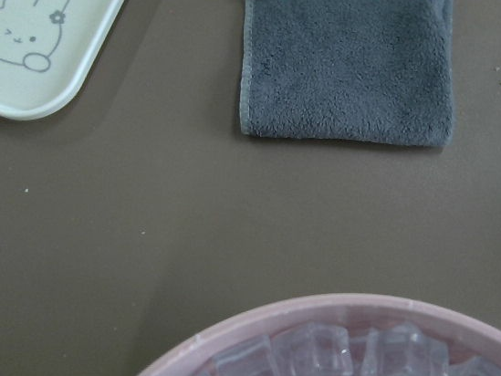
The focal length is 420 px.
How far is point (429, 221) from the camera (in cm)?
24.2
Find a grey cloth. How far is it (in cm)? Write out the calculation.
Location: (356, 69)
Endpoints: (243, 72), (450, 72)
Span in pixels = 450 - 243 = 207 px
Real span ≈ 12.0 cm
Depth = focal length × real span / span in pixels = 420 × 12.0 / 207 = 24.3 cm
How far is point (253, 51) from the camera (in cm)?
25.5
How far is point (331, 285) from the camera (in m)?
0.234
